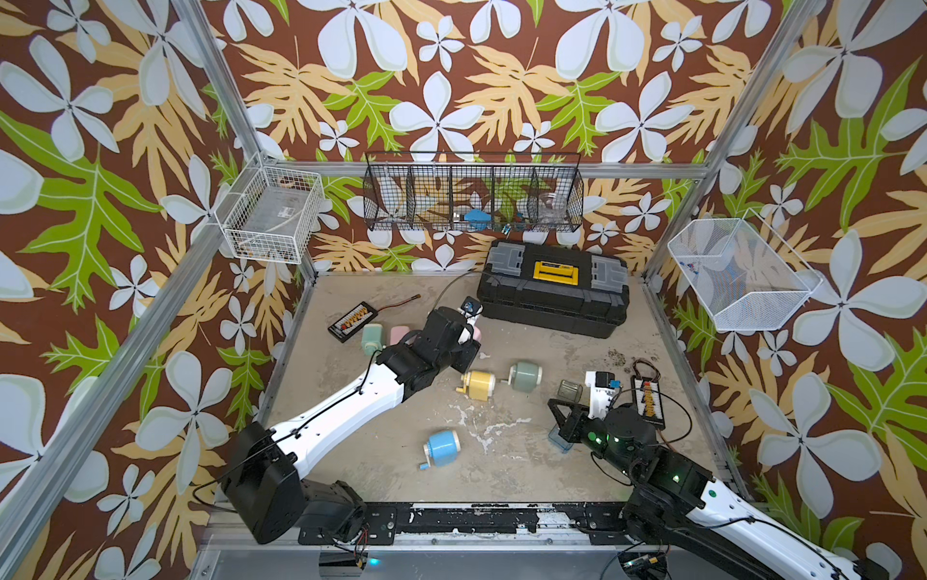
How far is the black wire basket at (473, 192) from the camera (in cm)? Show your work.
True size ~ 20.8 cm
Endpoints: (473, 153), (473, 230)
Size in the image = 230 - 153 = 77 px
Focal length ~ 350 px
Distance from the camera = focal length * true size / size in the image = 350 * 20.8 / 77 = 94.5 cm
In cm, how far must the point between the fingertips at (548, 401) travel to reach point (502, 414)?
19.5
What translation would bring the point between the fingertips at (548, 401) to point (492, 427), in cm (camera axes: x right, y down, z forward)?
-10.8, 10.1, 13.7
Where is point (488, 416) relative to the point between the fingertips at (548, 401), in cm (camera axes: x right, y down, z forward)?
-11.6, 7.8, 15.5
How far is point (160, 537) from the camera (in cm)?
63.7
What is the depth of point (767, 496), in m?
0.785
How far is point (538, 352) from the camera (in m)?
1.032
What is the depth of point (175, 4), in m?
0.675
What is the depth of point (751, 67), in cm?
78.6
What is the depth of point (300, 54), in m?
0.762
